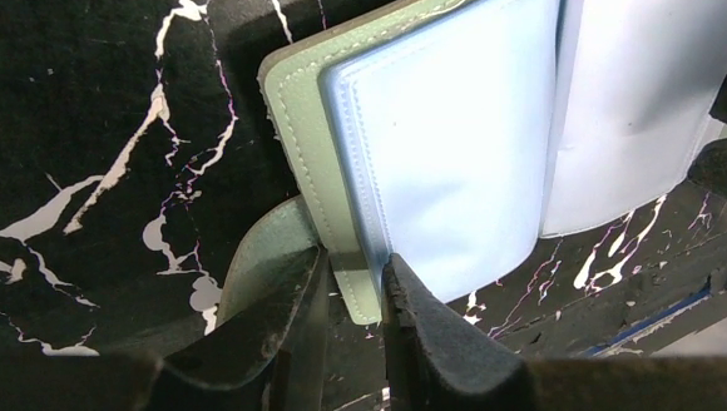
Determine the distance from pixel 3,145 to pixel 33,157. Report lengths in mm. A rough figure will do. Roughly 5 mm
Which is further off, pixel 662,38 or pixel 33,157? Pixel 662,38
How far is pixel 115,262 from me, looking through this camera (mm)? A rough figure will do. Roughly 119 mm
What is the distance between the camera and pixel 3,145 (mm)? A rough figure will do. Roughly 92 mm
